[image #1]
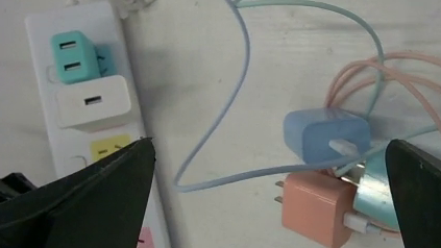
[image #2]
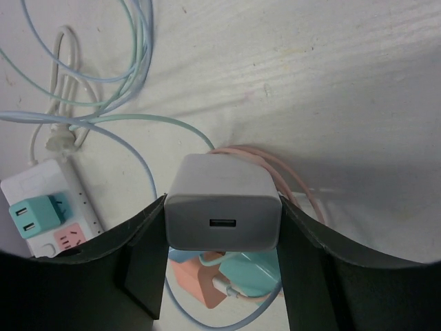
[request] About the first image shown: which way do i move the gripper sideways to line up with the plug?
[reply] right
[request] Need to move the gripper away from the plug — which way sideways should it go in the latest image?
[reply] right
